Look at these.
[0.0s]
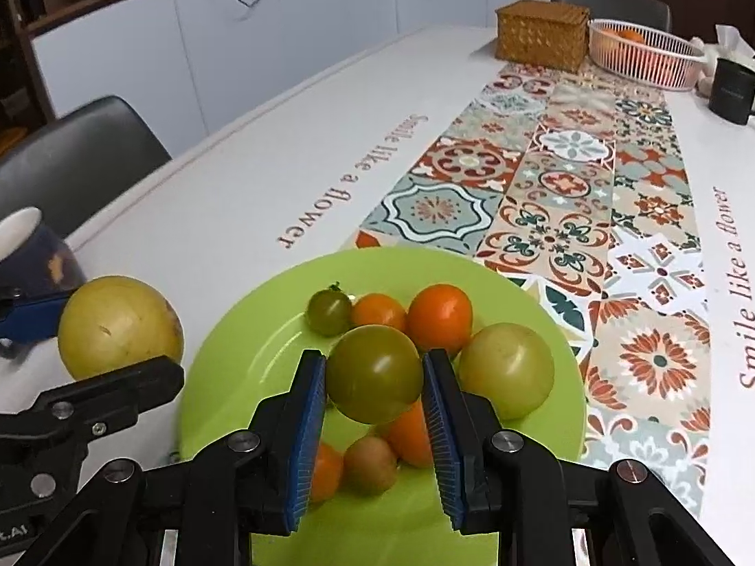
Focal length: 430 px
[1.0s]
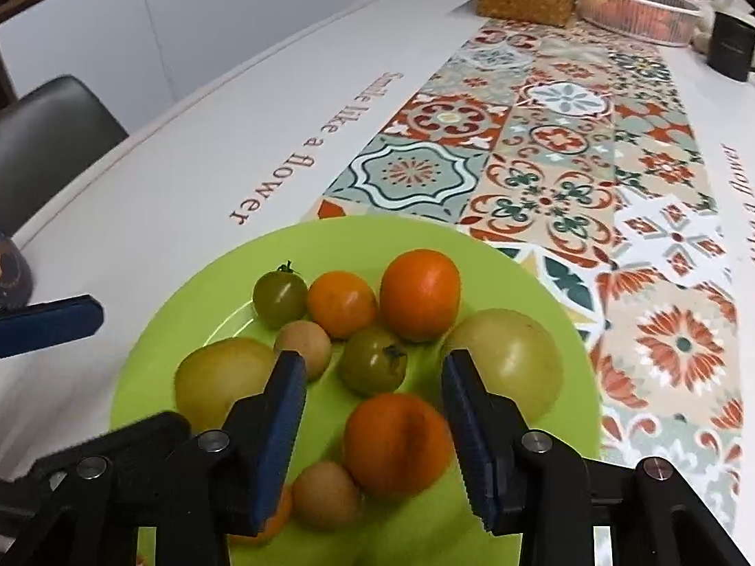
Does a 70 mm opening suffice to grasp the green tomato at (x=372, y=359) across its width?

Yes

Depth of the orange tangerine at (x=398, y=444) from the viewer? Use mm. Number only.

131

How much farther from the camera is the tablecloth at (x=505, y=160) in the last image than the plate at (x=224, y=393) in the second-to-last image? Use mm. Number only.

87

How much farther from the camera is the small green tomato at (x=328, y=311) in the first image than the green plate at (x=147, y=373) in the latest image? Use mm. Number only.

67

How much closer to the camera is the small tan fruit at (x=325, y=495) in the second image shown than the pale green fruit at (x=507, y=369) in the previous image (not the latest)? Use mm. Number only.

56

